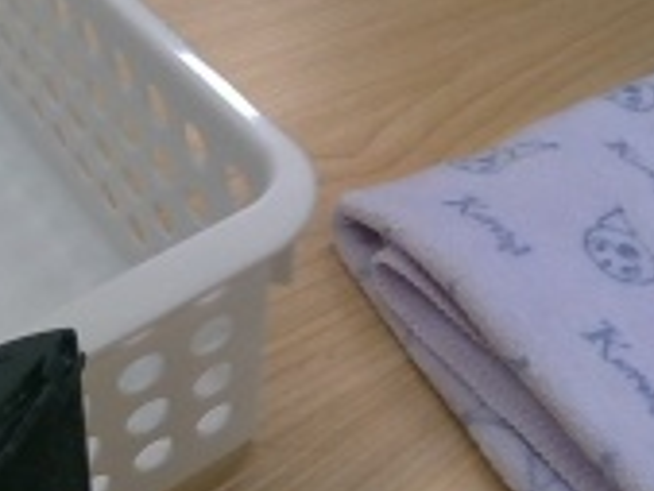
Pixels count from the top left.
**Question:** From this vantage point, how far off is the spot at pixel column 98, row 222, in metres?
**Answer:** 0.238 m

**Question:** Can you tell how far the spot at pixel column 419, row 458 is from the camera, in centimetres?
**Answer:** 19.9 cm

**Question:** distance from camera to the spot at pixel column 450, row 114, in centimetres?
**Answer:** 29.5 cm

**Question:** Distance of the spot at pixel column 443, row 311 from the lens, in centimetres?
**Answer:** 21.2 cm

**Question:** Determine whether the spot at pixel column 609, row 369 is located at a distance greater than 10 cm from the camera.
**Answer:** yes

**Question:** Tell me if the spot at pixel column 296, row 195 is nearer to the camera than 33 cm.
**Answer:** yes

